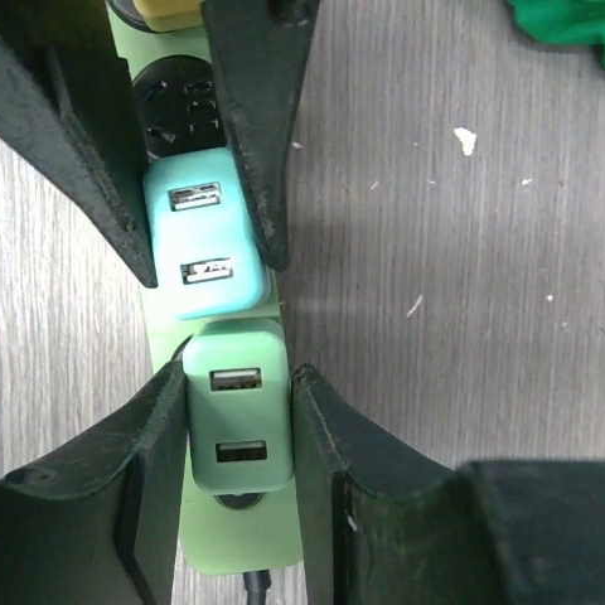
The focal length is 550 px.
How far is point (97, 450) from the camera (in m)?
0.085
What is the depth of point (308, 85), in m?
0.205
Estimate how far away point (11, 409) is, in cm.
22.9
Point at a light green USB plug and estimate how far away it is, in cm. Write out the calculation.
Position in the image: (235, 364)
Edge pixels: (189, 411), (287, 402)
Apparent size = sqrt((287 - 189)^2 + (411 - 402)^2) = 98 px
True size ≈ 2.4 cm
Depth = focal length * true size / apparent size = 550 * 2.4 / 98 = 13.5 cm
